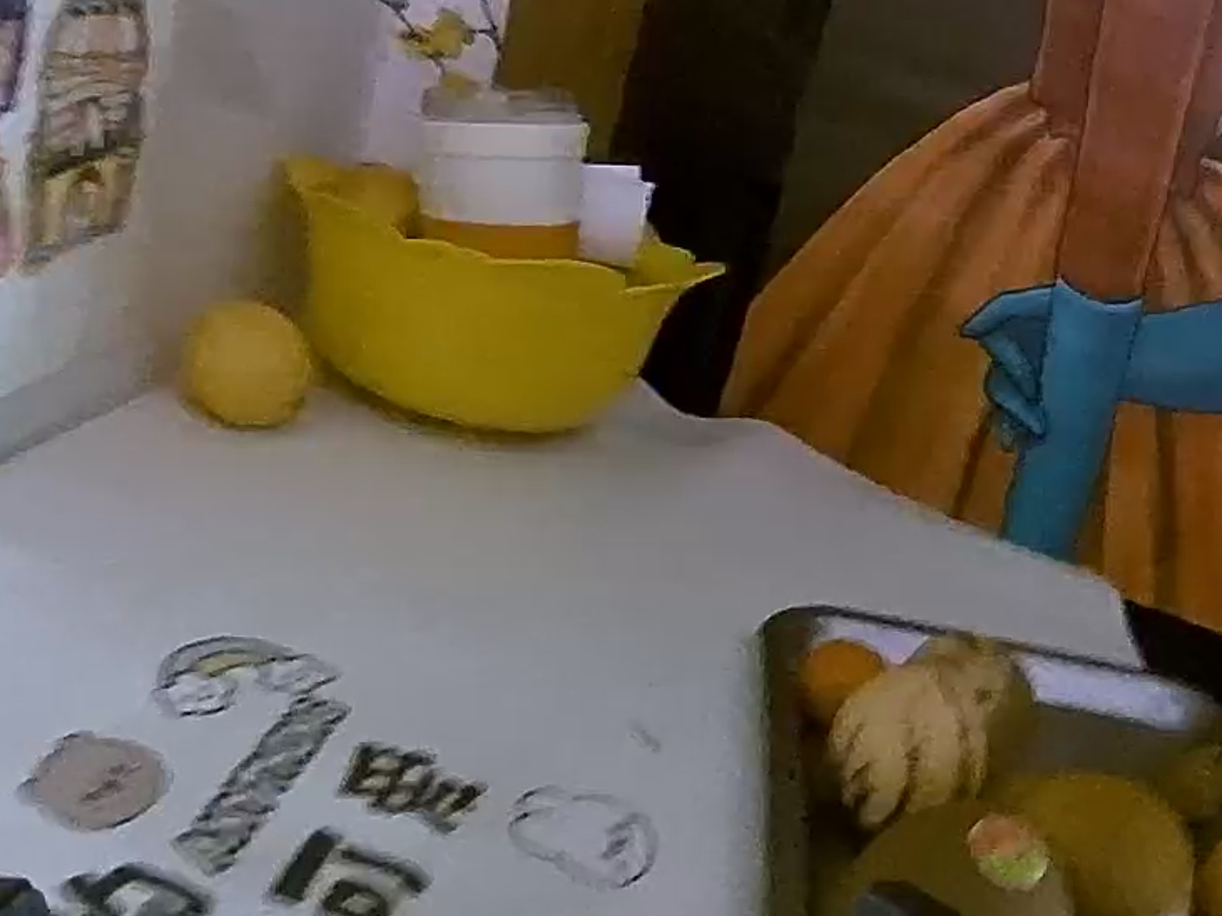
Question: Suppose a camera move to centre the yellow fruit at (243, 366) is too large. Which side of centre will the yellow fruit at (243, 366) end up on, left or right?
Answer: right

Question: When the yellow fruit at (243, 366) is dragged toward the photo's centre, which side of it leads, left or right?
Answer: right

